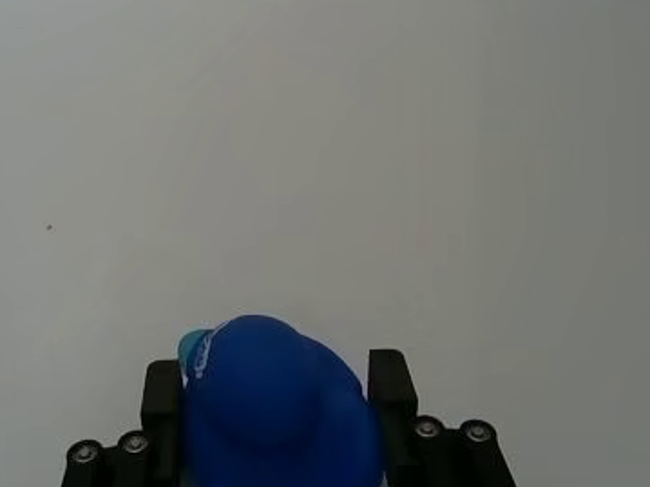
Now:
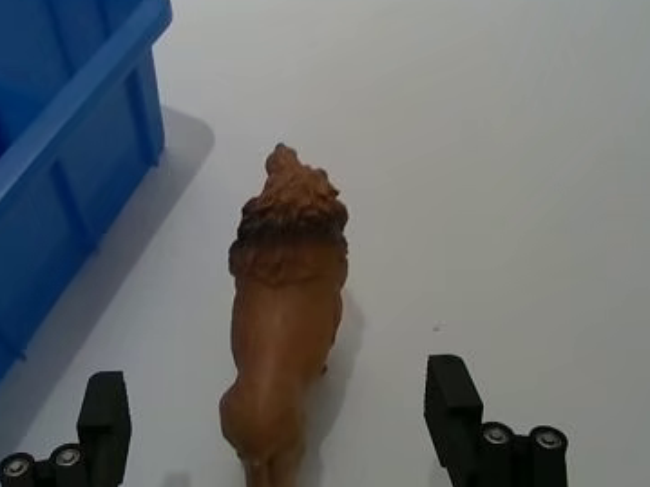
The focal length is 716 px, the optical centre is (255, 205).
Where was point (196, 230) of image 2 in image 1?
out of view
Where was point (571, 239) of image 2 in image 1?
[210, 114]
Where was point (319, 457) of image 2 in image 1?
out of view
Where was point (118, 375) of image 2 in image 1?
out of view
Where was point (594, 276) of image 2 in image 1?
[233, 148]
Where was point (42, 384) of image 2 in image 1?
out of view
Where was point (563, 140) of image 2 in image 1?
[209, 15]
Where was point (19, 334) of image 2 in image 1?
out of view
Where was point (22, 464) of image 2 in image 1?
on the gripper
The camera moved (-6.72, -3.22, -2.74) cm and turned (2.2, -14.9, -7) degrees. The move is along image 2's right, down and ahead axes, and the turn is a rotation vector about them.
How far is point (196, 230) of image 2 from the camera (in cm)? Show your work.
Match in image 1: out of view, so can't triangulate
Depth by eye: about 27.2 cm
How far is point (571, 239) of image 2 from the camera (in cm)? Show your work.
Match in image 1: (210, 114)
Lens distortion: small
Without the rotation = (210, 114) rotated by (-2.2, 14.9, 7) degrees = (408, 147)
Shift in x = 408 - 571 = -163 px
Pixels from centre = 408 - 255 = 153 px
Depth = (focal length * move right - pixels from centre * move ahead) / shift = (716 * (-6.72) - 153 * (-2.74)) / (-163) = (-4811.52 - (-419.22)) / (-163) = -4392.3 / (-163) = 26.9 cm
